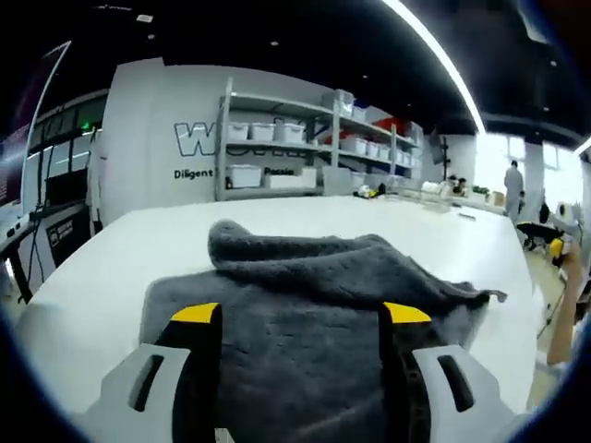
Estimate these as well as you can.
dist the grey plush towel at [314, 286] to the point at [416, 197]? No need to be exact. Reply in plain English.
The distance separating the grey plush towel at [314, 286] and the point at [416, 197] is roughly 1177 mm.
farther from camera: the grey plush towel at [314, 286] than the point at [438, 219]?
No.
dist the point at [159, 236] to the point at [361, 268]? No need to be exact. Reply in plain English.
The point at [159, 236] and the point at [361, 268] are 476 mm apart.
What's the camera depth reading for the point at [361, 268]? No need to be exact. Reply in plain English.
Seen from the camera, the point at [361, 268] lies at a depth of 234 mm.
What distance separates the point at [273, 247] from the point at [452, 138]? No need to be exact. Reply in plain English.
The vector from the point at [273, 247] to the point at [452, 138] has a length of 6471 mm.
